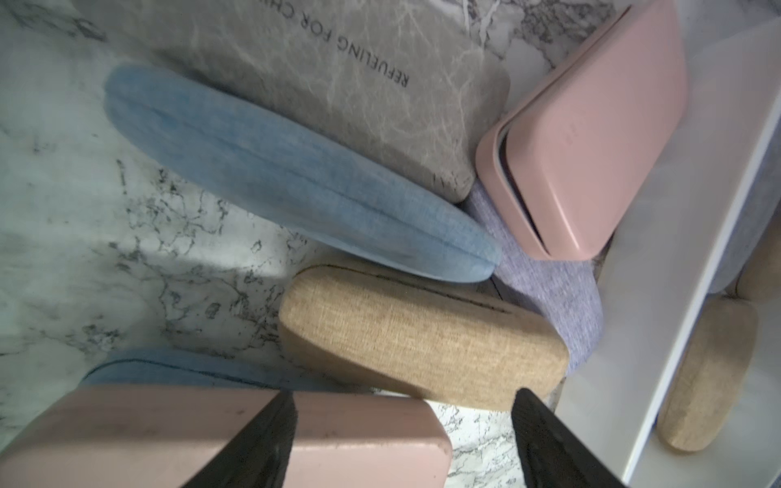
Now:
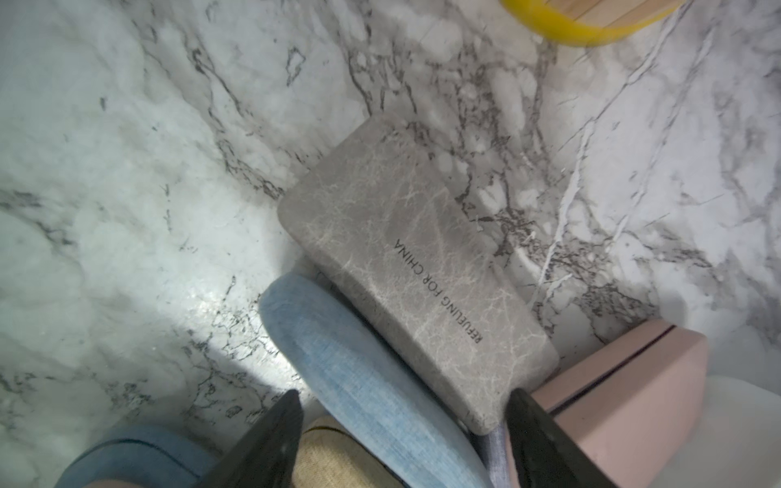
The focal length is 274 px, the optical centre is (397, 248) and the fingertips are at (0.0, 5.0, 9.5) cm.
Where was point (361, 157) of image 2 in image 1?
out of view
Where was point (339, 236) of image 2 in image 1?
out of view
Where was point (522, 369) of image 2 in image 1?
[471, 101]
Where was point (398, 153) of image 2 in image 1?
out of view
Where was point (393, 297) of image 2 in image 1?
[277, 61]
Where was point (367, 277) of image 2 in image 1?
[231, 45]
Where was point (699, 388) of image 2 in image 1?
[681, 64]
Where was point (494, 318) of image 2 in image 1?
[411, 45]
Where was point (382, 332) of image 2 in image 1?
[288, 113]
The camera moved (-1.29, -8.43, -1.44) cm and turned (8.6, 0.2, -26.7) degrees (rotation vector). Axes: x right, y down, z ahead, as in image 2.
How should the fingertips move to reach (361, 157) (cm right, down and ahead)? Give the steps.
Same point in image 1: out of view, so can't triangulate
Depth ≈ 11.2 cm
Right of the camera ≈ -1.5 cm
Down from the camera ≈ -3.5 cm
Offset = (right, down, depth) - fingertips = (-1.5, -3.5, 11.2) - (0.0, 5.0, 9.5) = (-1.5, -8.5, 1.7) cm
Between the fingers? no
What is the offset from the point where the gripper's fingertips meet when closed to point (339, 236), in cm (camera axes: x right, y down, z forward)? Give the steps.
Same point in image 1: out of view, so can't triangulate
Depth ≈ 11.7 cm
Right of the camera = (x - centre x) * depth / focal length = (339 - 397) * 11.7 / 274 = -2.5 cm
Down from the camera = (y - centre y) * depth / focal length = (236 - 248) * 11.7 / 274 = -0.5 cm
Offset = (right, down, depth) - fingertips = (-2.5, -0.5, 11.7) - (0.0, 5.0, 9.5) = (-2.5, -5.5, 2.2) cm
Between the fingers? no
